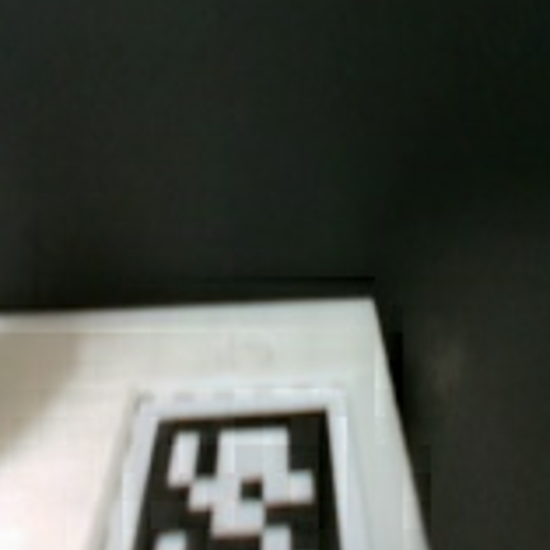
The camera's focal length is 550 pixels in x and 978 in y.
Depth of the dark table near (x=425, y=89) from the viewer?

0.075m

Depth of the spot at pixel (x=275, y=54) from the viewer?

0.074m

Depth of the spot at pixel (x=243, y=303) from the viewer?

0.082m

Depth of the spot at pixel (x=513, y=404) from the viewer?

0.086m

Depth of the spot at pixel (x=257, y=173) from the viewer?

0.078m

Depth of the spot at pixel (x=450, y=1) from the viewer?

0.073m

